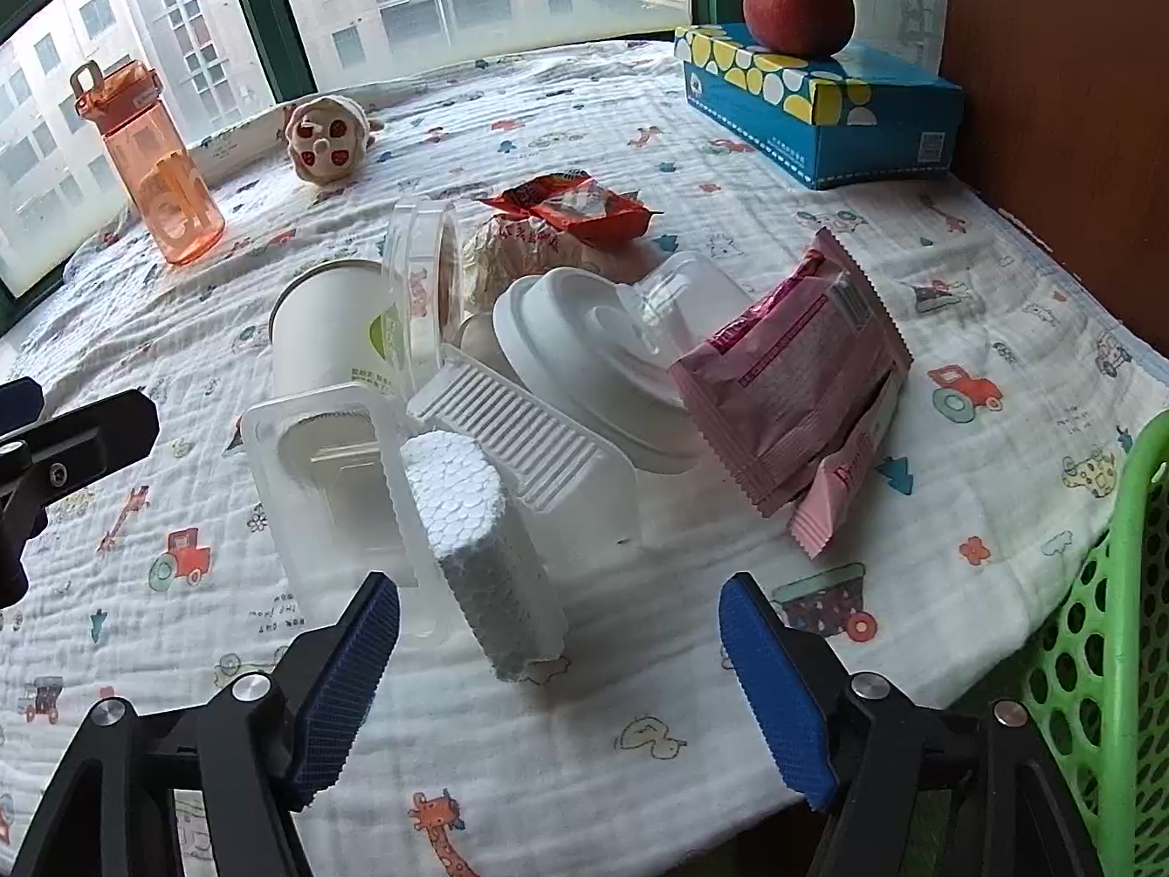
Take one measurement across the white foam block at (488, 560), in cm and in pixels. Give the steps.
Real size ≈ 7.2 cm
Edge pixels: (431, 433), (534, 664)
Apparent size = sqrt((534 - 431)^2 + (664 - 433)^2) = 253 px
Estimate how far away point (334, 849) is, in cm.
12.9
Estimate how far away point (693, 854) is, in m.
0.12
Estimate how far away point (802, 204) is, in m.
0.31
